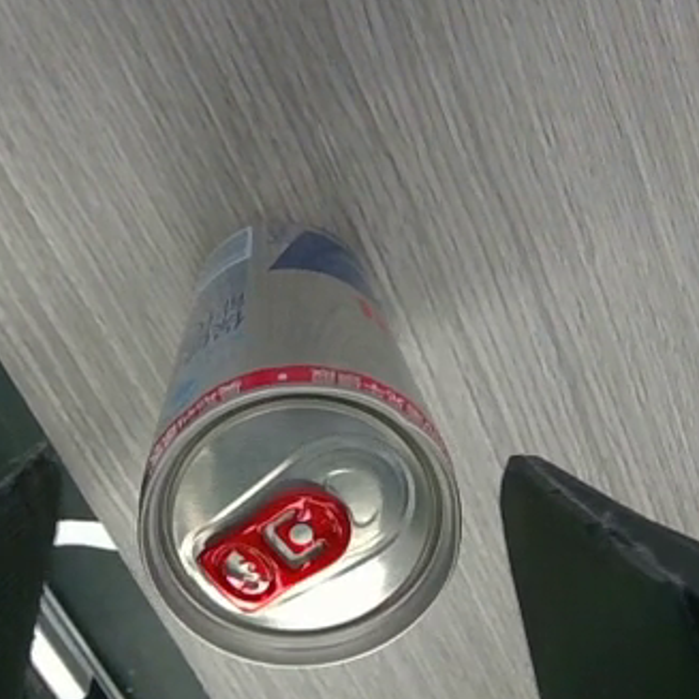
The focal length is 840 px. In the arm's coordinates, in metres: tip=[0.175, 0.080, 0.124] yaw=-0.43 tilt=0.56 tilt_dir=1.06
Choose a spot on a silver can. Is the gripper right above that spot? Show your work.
Silver can: at (304, 550)
Spot straight below the gripper: (286, 475)
Error right in the image ≈ 0.002 m
Error up in the image ≈ -0.004 m
Image right, in the arm's axes = (cos(yaw), sin(yaw)) = (cos(-0.43), sin(-0.43)) = (0.909, -0.417)
Image up, in the arm's axes = (-sin(yaw), cos(yaw)) = (0.417, 0.909)
Move = error right * image right + error up * image up = 0.002 * (0.909, -0.417) + (-0.004) * (0.417, 0.909) = (0.000, -0.004) m
Goal = tip + move = (0.175, 0.080) + (0.000, -0.004) = (0.175, 0.076) m
Distance to move = sqrt(0.000^2 + (-0.004)^2) = 0.004 m
Lined up (within 0.02 m)? 0.004 < 0.02, so yes
